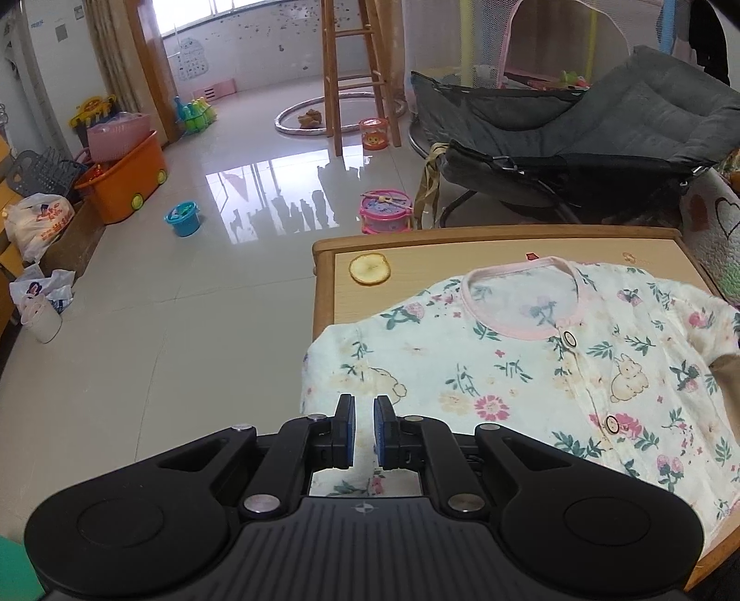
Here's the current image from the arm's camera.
Let me know the depth of the blue bucket at 184,217. [centimeters]
Answer:
118 centimetres
Let me know the depth of the small wooden table at 463,245. [centimeters]
Answer:
34 centimetres
Let me know the depth of the white floral baby shirt at 532,365. [centimeters]
Answer:
24 centimetres
Let me know the depth of the dried fruit slice at 370,269. [centimeters]
Answer:
32 centimetres
Let me know the depth of the orange bin at 127,185. [centimeters]
Answer:
138 centimetres
Let me know the depth of the toy drum at 386,211. [centimeters]
Answer:
103 centimetres
